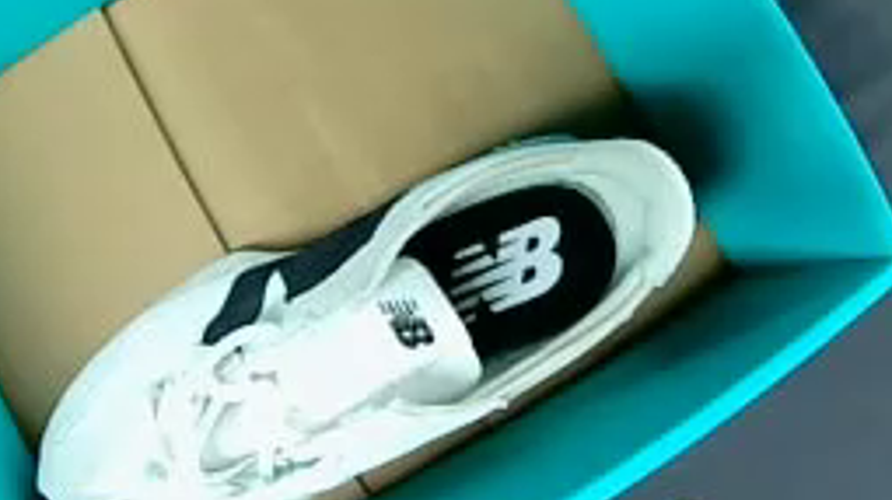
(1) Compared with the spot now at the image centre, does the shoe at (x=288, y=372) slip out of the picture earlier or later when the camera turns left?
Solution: later
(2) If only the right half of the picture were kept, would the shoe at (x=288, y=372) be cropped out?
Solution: yes
